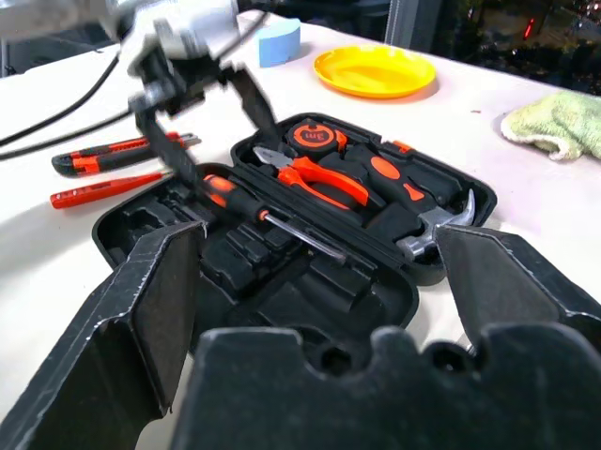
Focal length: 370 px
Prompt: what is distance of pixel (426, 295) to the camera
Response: Looks like 27.7cm.

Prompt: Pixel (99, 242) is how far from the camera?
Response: Depth: 28.6cm.

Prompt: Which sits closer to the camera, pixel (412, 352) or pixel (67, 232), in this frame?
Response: Pixel (412, 352) is the nearer one.

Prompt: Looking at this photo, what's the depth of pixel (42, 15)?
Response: About 24.8cm.

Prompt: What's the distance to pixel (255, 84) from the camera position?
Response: About 31.4cm.

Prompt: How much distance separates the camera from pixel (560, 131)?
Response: I'd estimate 40.9cm.

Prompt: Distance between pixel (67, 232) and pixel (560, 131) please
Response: That's roughly 51.8cm.

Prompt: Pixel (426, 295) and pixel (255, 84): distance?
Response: approx 21.9cm

